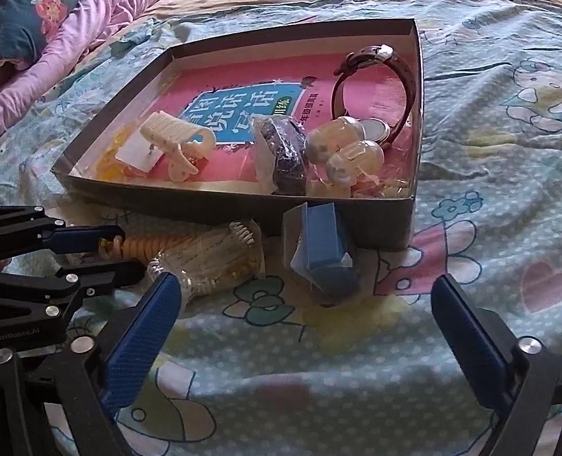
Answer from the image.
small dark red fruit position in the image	can't see any small dark red fruit
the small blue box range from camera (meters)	0.13
